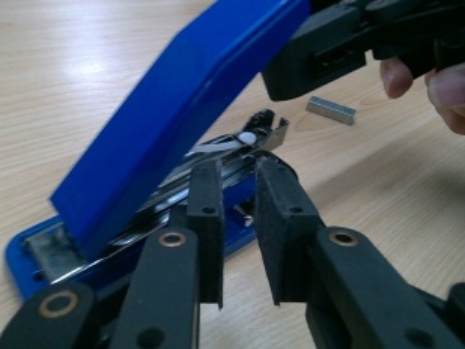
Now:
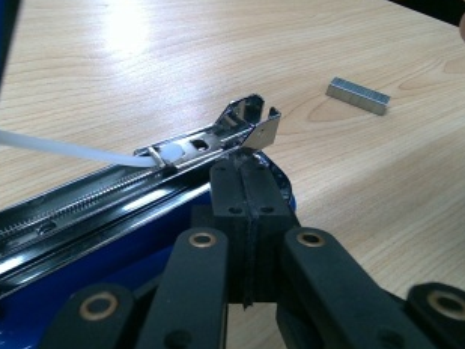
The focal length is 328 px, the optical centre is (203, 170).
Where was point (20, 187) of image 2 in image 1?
hidden
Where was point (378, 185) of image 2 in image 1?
[355, 176]
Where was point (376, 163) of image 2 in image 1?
[352, 160]
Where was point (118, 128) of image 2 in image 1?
hidden
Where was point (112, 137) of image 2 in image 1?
hidden
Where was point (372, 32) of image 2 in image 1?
hidden
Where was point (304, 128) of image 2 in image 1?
[294, 136]
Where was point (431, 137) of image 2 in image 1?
[389, 140]
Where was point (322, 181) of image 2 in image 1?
[315, 174]
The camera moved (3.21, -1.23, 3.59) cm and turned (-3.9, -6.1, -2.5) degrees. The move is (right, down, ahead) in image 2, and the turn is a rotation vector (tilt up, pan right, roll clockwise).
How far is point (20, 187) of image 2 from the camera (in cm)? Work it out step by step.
In image 1: hidden, so can't triangulate
Estimated depth ≈ 13.5 cm
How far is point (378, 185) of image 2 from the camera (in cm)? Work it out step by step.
In image 1: (355, 176)
Lens distortion: small
With the camera's turn undone = (355, 176) rotated by (3.9, 6.1, 2.5) degrees = (400, 161)
Parallax in y = 161 − 185 = -24 px
Pixels from centre = 161 − 170 = -9 px
Depth = (focal length × move down − pixels from centre × move ahead) / parallax = (328 × (-1.23) − (-9) × 3.59) / (-24) = (-403.44 − (-32.31)) / (-24) = -371.13 / (-24) = 15.5 cm
